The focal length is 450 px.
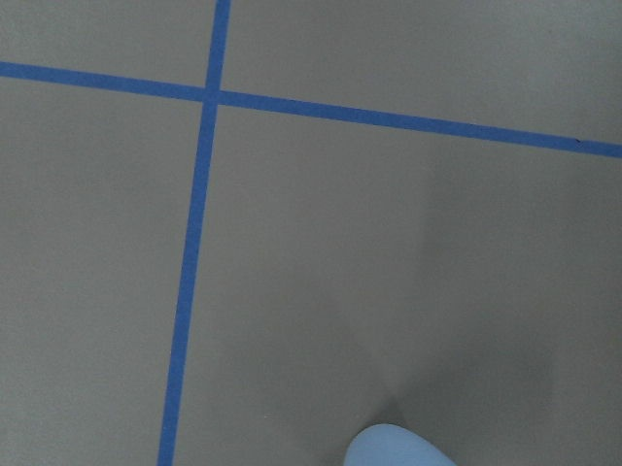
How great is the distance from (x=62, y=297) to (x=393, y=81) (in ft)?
0.883

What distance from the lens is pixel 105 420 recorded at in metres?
0.296

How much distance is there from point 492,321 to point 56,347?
0.973 ft

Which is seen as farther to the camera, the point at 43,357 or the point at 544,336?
the point at 544,336

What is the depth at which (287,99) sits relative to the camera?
0.314m

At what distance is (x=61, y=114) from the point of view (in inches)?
11.82

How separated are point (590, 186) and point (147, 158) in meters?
0.317

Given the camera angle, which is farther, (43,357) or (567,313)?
(567,313)

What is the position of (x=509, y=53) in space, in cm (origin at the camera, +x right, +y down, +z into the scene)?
(14.5, -13.3, 33.0)

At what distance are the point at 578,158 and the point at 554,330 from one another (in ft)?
0.418

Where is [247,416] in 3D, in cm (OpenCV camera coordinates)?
(-4.3, 12.2, 30.5)

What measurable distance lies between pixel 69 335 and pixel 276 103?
0.208 m

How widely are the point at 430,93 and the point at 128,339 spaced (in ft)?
0.881

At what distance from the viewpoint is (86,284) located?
29.8cm

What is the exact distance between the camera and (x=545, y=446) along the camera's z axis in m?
0.322

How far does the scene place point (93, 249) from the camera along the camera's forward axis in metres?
0.299

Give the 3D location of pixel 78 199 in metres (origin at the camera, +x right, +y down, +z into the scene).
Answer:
(-0.155, -0.024, 0.299)

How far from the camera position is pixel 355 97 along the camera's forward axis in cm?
31.9

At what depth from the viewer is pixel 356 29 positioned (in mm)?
321

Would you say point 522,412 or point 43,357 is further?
point 522,412

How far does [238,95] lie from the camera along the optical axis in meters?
0.311
